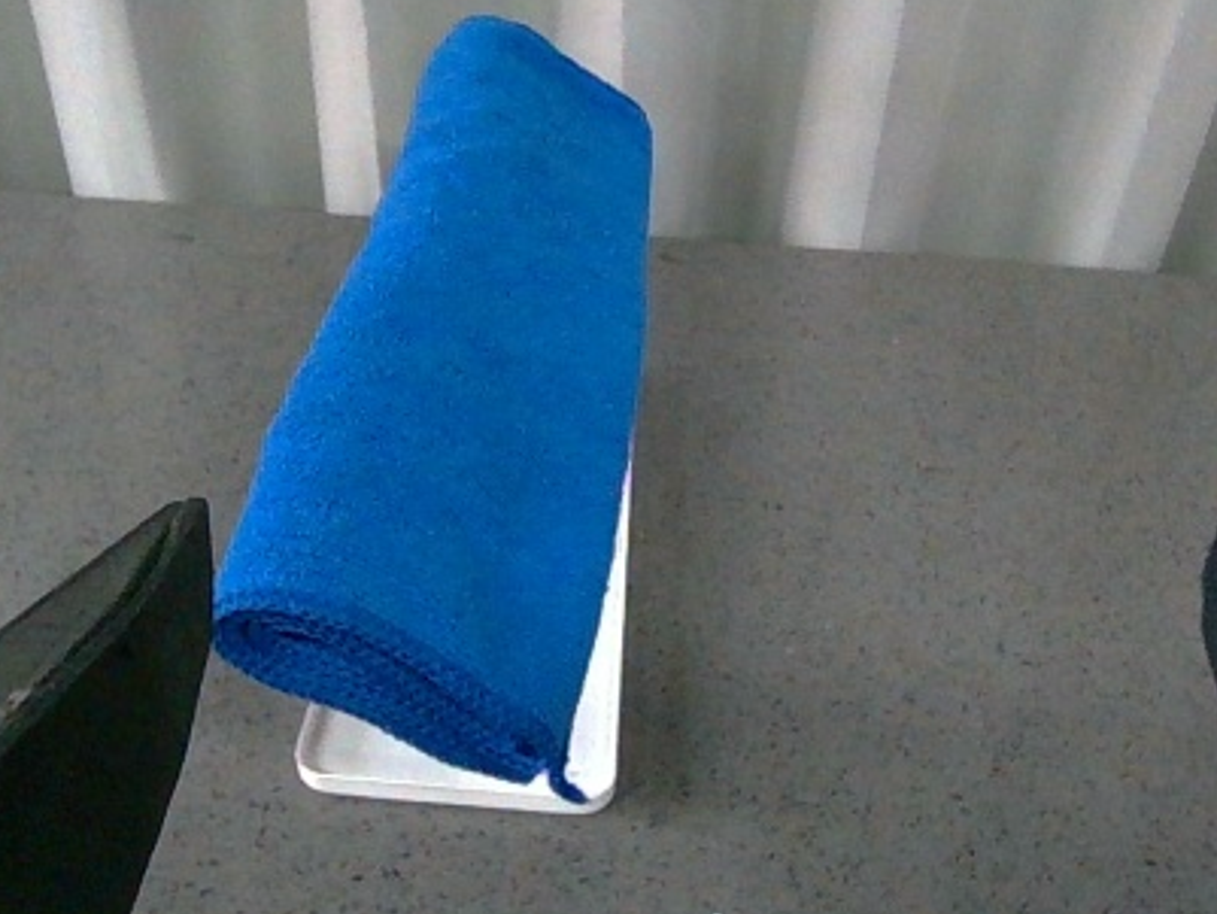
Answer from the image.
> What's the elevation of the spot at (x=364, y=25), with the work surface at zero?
It's 12.5cm up.
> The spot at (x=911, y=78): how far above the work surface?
Its height is 11.3cm.
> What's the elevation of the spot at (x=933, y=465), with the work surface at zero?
Its height is 0.0cm.
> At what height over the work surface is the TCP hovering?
I'd estimate 27.4cm.
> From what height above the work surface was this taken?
It's 34.5cm up.
